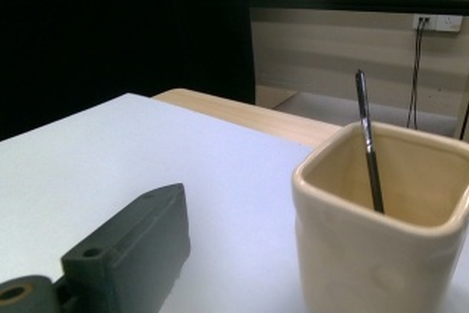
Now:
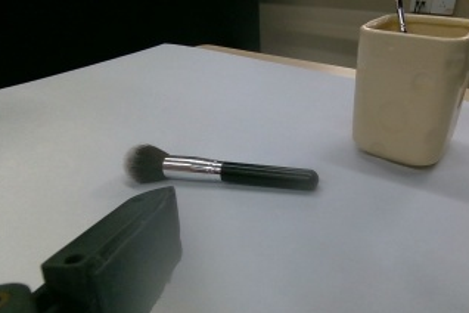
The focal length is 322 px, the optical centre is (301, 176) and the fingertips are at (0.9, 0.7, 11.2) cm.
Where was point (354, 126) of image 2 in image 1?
[303, 288]
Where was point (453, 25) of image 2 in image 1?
[443, 150]
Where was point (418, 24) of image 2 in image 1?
[391, 139]
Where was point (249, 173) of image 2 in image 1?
out of view
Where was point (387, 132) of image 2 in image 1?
out of view
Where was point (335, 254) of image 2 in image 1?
out of view
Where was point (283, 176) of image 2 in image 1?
out of view
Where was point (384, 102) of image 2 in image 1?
[335, 282]
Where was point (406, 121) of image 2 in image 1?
out of view
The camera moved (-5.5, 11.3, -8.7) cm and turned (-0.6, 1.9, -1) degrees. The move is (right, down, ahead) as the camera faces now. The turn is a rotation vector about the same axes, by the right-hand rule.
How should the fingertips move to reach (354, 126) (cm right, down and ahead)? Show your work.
In image 1: (303, 288)
Lens distortion: small
Without the rotation = (303, 288) rotated by (0.6, -1.9, 1) degrees = (290, 284)
Disparity in y = 284 - 126 = 158 px
Pixels from centre = 284 - 176 = 108 px
Depth = (focal length × move down - pixels from centre × move ahead) / disparity = (322 × 11.3 - 108 × (-8.7)) / 158 = (3638.6 - (-939.6)) / 158 = 4578.2 / 158 = 29.0 cm
Right of the camera = (x - centre x) × depth / focal length = (354 - 301) × 29.0 / 322 = 4.8 cm
Down from the camera = (y - centre y) × depth / focal length = (126 - 176) × 29.0 / 322 = -4.5 cm
Offset = (right, down, depth) - fingertips = (4.8, -4.5, 29.0) - (0.9, 0.7, 11.2) = (3.9, -5.2, 17.8) cm
Would closing now pinch that exact spot? no
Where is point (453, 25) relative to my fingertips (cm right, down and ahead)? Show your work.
In image 1: (443, 150)
Lens distortion: small
Without the rotation = (443, 150) rotated by (0.6, -1.9, 1) degrees = (431, 149)
Disparity in y = 149 - 25 = 124 px
Pixels from centre = 149 - 176 = -27 px
Depth = (focal length × move down - pixels from centre × move ahead) / disparity = (322 × 11.3 - (-27) × (-8.7)) / 124 = (3638.6 - 234.9) / 124 = 3403.7 / 124 = 27.4 cm
Right of the camera ≈ 13.1 cm
Down from the camera ≈ -12.9 cm
Offset = (right, down, depth) - fingertips = (13.1, -12.9, 27.4) - (0.9, 0.7, 11.2) = (12.2, -13.6, 16.2) cm
Would closing now pinch that exact spot? no
